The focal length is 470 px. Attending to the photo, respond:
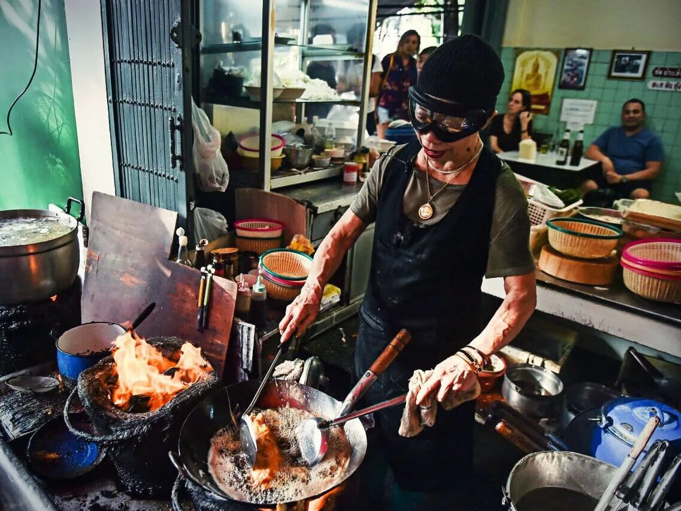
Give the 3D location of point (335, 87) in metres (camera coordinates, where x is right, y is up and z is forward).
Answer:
(-0.05, 1.78, 4.97)

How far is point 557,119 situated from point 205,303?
6.20 meters

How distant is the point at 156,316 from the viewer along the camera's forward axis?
107 inches

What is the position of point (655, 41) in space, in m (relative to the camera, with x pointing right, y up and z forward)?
(3.98, 2.71, 5.91)

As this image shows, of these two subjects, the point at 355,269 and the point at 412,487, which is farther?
the point at 355,269

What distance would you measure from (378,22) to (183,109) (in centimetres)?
628

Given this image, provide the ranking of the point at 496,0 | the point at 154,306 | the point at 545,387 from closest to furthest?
the point at 154,306 → the point at 545,387 → the point at 496,0

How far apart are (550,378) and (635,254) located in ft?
3.52

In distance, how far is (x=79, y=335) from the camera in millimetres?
2529

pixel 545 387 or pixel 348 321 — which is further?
pixel 348 321

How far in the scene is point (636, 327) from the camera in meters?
2.66

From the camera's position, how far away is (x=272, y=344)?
2787mm

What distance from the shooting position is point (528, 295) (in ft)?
5.40

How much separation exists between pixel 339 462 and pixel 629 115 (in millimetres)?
6283

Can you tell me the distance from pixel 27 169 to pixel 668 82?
717cm

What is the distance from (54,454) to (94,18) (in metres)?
2.75

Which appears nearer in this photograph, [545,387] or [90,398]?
[90,398]

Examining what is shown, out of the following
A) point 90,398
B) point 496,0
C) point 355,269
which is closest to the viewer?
point 90,398

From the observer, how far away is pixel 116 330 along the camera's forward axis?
2605 mm

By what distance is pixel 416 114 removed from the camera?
1.60 meters

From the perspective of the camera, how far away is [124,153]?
3.38m

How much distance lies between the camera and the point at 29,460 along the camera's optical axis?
207 cm

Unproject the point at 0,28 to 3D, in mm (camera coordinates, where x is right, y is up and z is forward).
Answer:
(-2568, 1716, 3537)
